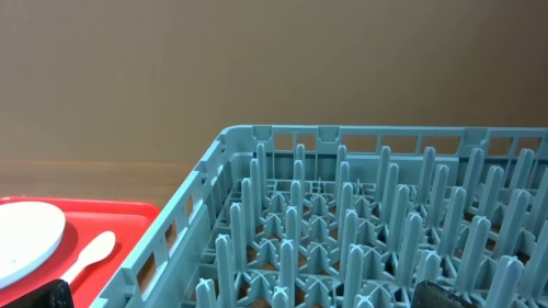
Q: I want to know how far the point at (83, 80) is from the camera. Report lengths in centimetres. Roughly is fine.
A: 61 cm.
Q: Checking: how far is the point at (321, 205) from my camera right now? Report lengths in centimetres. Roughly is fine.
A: 47 cm from the camera.
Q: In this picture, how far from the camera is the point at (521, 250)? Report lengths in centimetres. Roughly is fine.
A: 38 cm, roughly.
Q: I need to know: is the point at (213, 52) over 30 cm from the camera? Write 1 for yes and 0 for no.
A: 1
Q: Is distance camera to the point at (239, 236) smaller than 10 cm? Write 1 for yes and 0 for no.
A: 0
